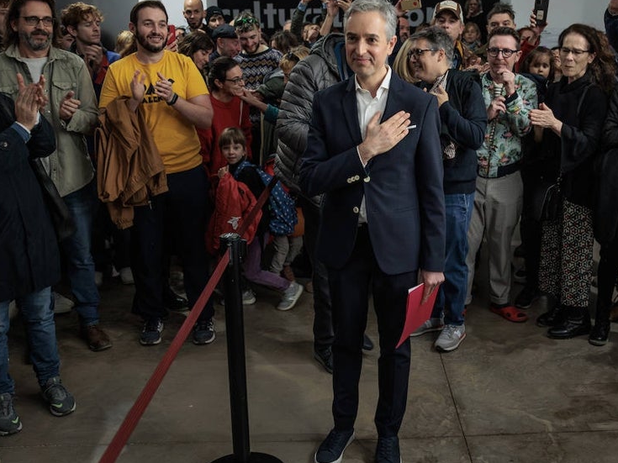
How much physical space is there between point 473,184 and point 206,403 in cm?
175

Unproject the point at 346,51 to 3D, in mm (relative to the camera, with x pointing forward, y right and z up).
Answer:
(2425, 134, 633)

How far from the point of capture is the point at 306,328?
13.6 ft

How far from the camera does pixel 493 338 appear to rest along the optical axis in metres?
3.92

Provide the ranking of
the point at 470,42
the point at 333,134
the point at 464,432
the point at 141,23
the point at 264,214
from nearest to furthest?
the point at 333,134 < the point at 464,432 < the point at 141,23 < the point at 264,214 < the point at 470,42

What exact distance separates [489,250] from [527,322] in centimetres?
48

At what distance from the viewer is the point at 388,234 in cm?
248

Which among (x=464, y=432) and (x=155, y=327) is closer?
(x=464, y=432)

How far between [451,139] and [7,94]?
7.13ft

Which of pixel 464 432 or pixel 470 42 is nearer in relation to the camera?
pixel 464 432

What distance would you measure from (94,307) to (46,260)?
0.92 metres

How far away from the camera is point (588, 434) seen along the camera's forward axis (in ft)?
9.82

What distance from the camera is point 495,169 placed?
3.85 metres

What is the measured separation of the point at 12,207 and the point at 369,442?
1.82 m

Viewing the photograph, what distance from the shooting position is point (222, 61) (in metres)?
4.29

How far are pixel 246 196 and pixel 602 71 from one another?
6.96 feet

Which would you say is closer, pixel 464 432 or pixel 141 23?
pixel 464 432

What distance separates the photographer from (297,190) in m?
3.69

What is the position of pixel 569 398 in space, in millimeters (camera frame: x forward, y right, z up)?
(3286, 1238, -794)

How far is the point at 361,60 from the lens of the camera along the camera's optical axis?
236 cm

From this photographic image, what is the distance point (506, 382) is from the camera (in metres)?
3.45

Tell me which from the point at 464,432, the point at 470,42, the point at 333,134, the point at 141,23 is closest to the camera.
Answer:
the point at 333,134

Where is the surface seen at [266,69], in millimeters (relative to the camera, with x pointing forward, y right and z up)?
(5525, -339, 1293)
